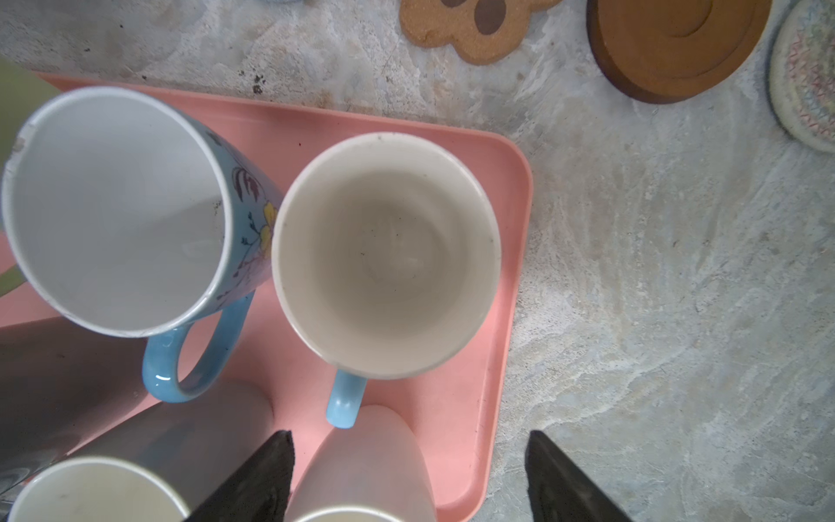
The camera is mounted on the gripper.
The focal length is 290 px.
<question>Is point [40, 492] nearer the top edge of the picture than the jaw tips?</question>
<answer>no</answer>
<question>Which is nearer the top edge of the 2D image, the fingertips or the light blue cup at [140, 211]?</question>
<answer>the light blue cup at [140, 211]</answer>
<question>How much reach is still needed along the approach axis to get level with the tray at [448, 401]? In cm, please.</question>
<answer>9.9 cm</answer>
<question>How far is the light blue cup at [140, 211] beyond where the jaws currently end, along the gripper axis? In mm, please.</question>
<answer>88 mm</answer>
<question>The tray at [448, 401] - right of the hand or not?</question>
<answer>yes</answer>
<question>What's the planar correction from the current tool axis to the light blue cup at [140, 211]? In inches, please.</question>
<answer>5.2 in to the left; 2.0 in up</answer>
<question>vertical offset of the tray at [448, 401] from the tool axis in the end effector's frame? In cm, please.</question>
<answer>8.9 cm down</answer>
